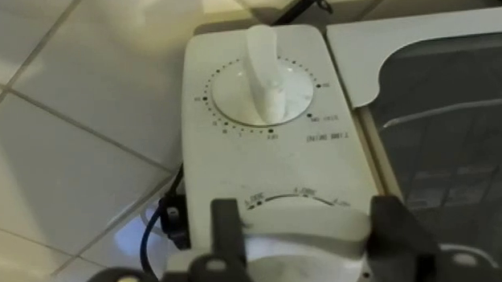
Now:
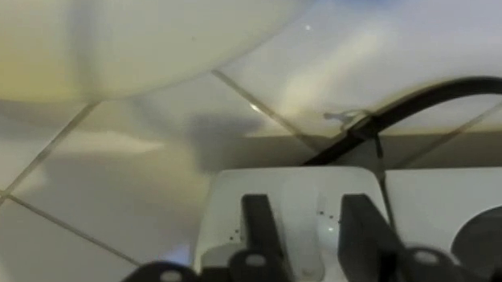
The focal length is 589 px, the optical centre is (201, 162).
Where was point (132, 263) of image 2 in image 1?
[121, 148]
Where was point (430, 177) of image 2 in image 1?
[360, 27]
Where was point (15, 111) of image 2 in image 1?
[14, 5]
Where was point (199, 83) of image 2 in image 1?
out of view
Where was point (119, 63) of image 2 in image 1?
out of view
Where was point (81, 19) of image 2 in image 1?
out of view
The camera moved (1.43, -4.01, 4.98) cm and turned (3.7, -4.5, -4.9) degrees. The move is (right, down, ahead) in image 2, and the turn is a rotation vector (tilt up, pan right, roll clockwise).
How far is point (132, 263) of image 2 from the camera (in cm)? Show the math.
Match in image 1: (121, 148)
Lens distortion: small
With the camera's turn undone = (121, 148) rotated by (-3.7, 4.5, 4.9) degrees = (168, 181)
Shift in y = 181 - 263 = -82 px
Pixels from centre = 181 - 162 = 19 px
Depth = (focal length * move down - pixels from centre * move ahead) / shift = (589 * (-4.01) - 19 * 4.98) / (-82) = (-2361.89 - 94.62) / (-82) = -2456.51 / (-82) = 30.0 cm
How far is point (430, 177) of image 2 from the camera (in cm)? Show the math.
Match in image 1: (360, 27)
Lens distortion: small
With the camera's turn undone = (360, 27) rotated by (-3.7, 4.5, 4.9) degrees = (418, 80)
Shift in y = 80 - 177 = -97 px
Pixels from centre = 80 - 162 = -82 px
Depth = (focal length * move down - pixels from centre * move ahead) / shift = (589 * (-4.01) - (-82) * 4.98) / (-97) = (-2361.89 - (-408.36)) / (-97) = -1953.53 / (-97) = 20.1 cm
